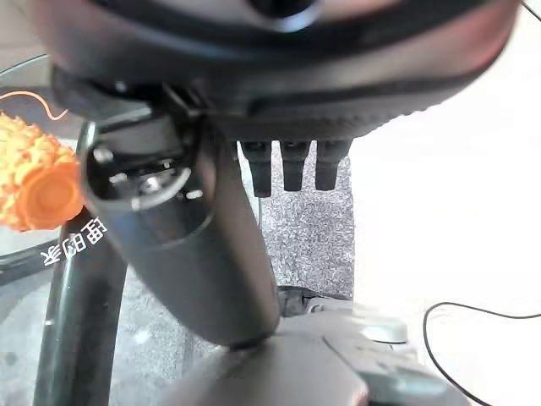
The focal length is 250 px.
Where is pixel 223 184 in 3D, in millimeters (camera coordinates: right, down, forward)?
(-10, -6, 58)

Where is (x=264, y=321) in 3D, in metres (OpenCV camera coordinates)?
(-0.001, 0.038, 0.087)

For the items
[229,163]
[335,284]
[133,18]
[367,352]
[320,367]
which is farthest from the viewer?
[335,284]

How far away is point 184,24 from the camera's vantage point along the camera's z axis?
0.039 m

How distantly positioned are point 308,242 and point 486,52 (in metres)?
0.595

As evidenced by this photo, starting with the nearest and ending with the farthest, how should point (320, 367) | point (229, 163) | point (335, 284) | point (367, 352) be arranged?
1. point (229, 163)
2. point (320, 367)
3. point (367, 352)
4. point (335, 284)

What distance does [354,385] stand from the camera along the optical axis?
0.089 meters

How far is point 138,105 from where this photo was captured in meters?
0.048

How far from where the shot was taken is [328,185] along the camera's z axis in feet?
0.492

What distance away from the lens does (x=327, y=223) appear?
2.087 feet

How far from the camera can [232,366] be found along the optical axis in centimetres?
9.0

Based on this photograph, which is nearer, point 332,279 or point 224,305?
point 224,305

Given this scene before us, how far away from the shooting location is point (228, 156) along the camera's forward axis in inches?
2.49

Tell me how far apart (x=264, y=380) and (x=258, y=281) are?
3.7cm

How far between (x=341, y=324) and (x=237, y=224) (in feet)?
1.258

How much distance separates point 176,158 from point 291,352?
0.088 meters

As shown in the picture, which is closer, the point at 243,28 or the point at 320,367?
the point at 243,28

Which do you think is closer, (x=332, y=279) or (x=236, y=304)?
(x=236, y=304)

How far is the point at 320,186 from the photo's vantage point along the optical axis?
0.151 m

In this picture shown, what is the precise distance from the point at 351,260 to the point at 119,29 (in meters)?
0.631

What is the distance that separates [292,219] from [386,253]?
25.3cm

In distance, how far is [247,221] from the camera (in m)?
0.068

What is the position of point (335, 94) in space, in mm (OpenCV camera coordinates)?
(14, -23, 52)
